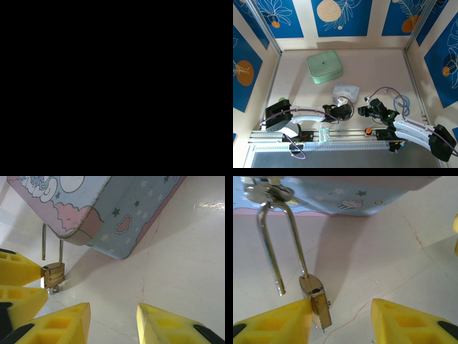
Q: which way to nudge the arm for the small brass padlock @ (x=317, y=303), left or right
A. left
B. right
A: A. left
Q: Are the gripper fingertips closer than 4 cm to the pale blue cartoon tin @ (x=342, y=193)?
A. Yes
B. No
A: B. No
